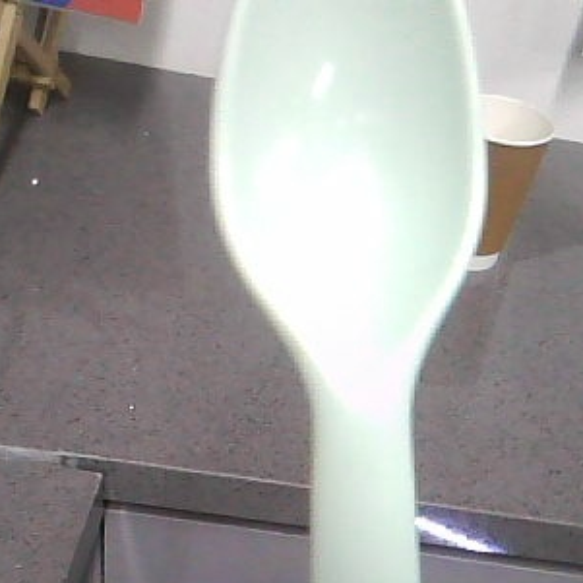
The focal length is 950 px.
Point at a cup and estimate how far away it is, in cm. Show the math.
Pixel: (520, 134)
Endpoints: (508, 240), (519, 101)
Size in the image = √((519 - 508)² + (240 - 101)²) = 139 px
True size ≈ 11.8 cm
Depth = focal length · true size / size in the image = 950 · 11.8 / 139 = 80.6 cm
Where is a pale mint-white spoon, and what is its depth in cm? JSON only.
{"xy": [347, 144], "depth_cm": 14.4}
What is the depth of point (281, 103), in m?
0.143
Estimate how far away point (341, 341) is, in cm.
13.0
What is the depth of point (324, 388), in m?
0.126
